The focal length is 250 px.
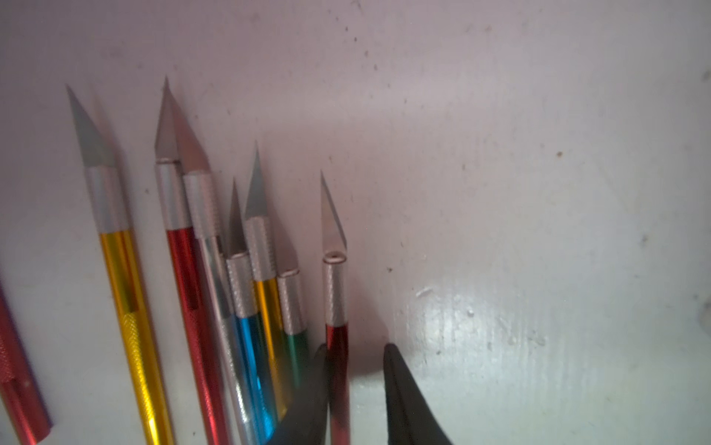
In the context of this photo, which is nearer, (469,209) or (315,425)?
(315,425)

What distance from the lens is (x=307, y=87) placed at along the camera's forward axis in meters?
0.081

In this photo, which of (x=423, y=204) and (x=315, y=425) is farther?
(x=423, y=204)

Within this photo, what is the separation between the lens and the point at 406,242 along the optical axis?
90 millimetres

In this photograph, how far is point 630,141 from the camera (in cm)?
8.5

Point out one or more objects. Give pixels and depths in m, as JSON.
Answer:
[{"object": "red knife", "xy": [336, 347], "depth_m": 0.090}]

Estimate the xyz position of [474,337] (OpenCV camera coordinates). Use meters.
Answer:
(0.046, 0.043, 0.097)

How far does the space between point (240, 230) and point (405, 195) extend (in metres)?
0.059

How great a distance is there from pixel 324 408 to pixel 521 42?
0.417 feet

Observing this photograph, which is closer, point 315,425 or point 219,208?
point 315,425

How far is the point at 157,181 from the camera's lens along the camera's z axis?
82 millimetres

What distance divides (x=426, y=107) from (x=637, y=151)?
75 millimetres

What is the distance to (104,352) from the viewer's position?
0.093 meters

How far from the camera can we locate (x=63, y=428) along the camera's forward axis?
98mm

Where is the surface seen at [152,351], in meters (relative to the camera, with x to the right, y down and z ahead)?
(-0.075, 0.046, 0.091)

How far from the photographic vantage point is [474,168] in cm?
8.6

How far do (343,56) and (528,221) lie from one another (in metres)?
0.083

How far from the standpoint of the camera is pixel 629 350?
99mm
